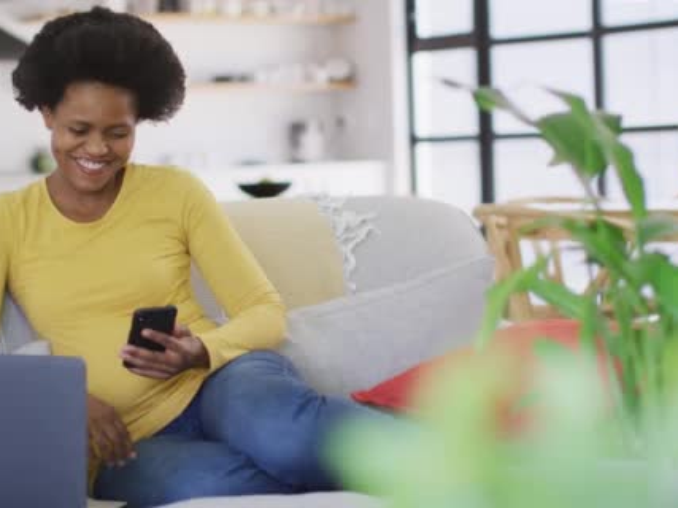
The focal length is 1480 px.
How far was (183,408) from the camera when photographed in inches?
96.7

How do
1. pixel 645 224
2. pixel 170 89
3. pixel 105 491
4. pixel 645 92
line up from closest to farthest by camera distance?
pixel 645 224
pixel 105 491
pixel 170 89
pixel 645 92

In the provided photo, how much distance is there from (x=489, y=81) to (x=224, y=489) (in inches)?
240

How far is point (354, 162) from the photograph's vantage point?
8148mm

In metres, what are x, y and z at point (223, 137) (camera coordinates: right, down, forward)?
(-0.63, -0.64, 8.03)

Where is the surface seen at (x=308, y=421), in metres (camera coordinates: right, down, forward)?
(-0.05, 0.25, 2.23)

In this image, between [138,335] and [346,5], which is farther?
[346,5]

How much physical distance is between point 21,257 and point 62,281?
0.28 feet

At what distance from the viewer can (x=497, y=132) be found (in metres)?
8.06

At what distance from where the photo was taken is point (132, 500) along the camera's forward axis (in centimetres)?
223

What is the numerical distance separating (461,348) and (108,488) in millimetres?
652

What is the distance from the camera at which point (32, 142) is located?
23.4ft

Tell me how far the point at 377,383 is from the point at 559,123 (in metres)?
1.57

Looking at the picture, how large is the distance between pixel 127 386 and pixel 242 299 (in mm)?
256

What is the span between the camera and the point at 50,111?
2674 millimetres

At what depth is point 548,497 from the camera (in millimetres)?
609

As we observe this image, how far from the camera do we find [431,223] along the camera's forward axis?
2859 mm

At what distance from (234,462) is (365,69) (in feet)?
20.8

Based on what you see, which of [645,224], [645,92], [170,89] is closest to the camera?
[645,224]

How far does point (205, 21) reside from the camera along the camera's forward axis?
780cm

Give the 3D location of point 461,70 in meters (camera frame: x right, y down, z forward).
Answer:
(0.68, -1.02, 8.21)

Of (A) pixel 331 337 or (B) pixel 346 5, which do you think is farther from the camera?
(B) pixel 346 5

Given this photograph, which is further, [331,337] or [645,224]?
[331,337]
